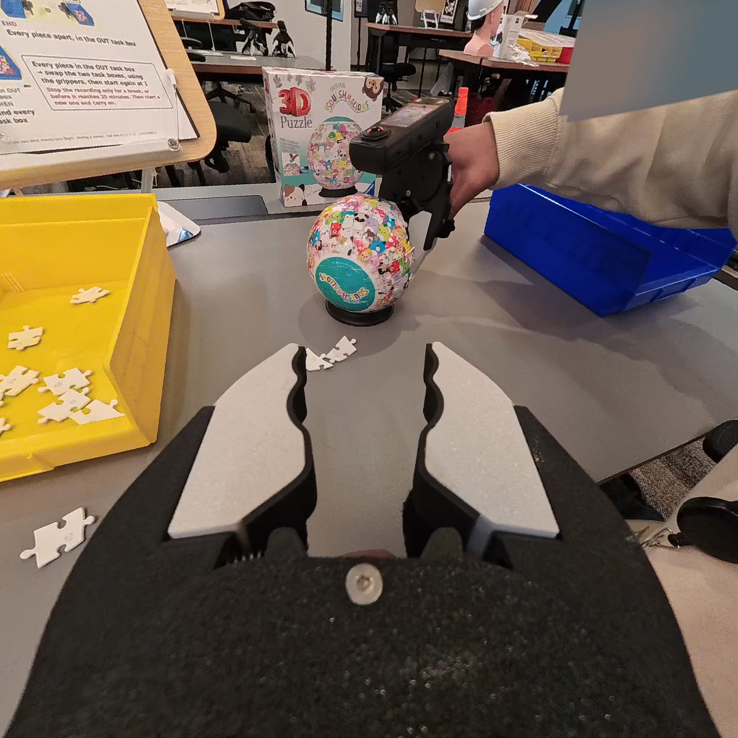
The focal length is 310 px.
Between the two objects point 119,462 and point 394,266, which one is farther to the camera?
point 394,266

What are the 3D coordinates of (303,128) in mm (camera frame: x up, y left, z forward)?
(406, 111, 523)

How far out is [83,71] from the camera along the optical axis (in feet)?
1.127

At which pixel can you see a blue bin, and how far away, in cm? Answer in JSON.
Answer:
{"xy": [591, 255], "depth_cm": 41.7}

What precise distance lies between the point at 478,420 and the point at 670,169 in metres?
0.382

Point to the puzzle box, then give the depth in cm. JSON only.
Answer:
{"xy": [319, 132], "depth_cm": 53.6}

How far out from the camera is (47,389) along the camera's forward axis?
0.942 feet

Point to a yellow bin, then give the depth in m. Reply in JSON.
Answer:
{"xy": [135, 319], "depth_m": 0.251}

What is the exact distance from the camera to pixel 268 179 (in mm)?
2385

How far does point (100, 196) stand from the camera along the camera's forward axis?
34.7 centimetres

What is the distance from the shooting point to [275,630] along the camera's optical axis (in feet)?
0.144

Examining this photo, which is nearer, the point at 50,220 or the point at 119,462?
the point at 119,462

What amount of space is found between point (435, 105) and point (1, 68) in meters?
0.430

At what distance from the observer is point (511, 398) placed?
0.329 m

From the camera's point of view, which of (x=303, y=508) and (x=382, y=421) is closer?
(x=303, y=508)

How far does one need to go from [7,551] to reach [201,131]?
0.499 meters

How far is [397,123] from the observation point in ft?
0.925

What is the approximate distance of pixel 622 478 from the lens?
1.203 ft

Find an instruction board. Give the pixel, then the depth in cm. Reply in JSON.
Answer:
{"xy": [92, 80], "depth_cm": 34.8}

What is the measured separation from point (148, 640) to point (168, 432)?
27.8cm

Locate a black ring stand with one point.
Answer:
[359,315]

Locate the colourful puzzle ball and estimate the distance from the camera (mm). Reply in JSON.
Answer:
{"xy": [359, 247], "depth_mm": 304}

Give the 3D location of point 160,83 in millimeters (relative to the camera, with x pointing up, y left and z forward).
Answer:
(359, 263, 389)
